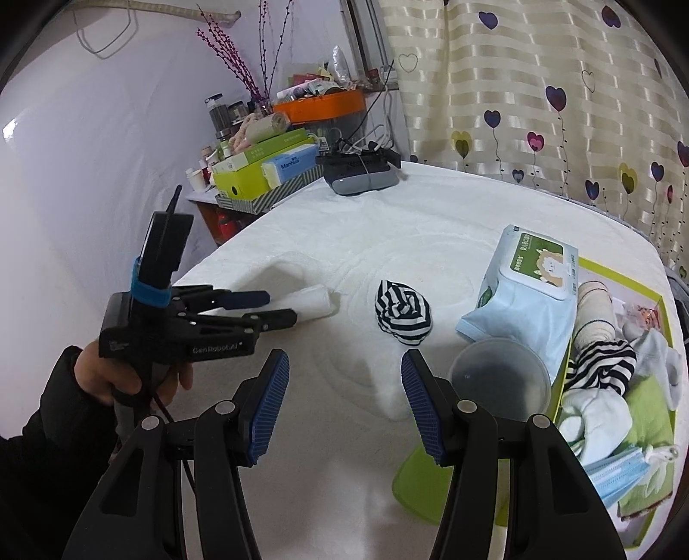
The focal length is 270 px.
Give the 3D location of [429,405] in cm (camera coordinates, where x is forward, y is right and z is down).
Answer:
(8.2, 3.0, 4.0)

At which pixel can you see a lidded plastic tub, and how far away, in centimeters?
(499, 383), 13.4 centimeters

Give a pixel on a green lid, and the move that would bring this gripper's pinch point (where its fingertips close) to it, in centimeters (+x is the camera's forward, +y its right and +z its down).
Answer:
(422,482), offset (-2.7, 3.9, 6.1)

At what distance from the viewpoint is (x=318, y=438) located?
0.186 meters

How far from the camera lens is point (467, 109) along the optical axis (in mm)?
485

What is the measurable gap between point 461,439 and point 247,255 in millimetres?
409

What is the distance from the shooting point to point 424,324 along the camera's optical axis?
226 mm

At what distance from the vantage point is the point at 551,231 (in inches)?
11.82

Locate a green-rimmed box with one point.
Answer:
(665, 344)

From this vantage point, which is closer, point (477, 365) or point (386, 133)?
point (477, 365)

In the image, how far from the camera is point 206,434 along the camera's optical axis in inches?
2.43

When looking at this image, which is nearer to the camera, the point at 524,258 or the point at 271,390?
the point at 271,390

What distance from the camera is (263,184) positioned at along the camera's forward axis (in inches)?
23.83

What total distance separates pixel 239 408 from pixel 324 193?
1.676ft

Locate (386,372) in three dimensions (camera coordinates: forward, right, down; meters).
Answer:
(0.219, 0.038, 0.072)

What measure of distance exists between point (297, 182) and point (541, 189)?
641 mm

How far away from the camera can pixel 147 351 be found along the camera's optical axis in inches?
5.70

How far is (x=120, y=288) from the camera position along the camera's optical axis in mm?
891

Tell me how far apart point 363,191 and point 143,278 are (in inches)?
16.94

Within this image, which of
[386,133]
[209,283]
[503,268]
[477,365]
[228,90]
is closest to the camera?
[477,365]
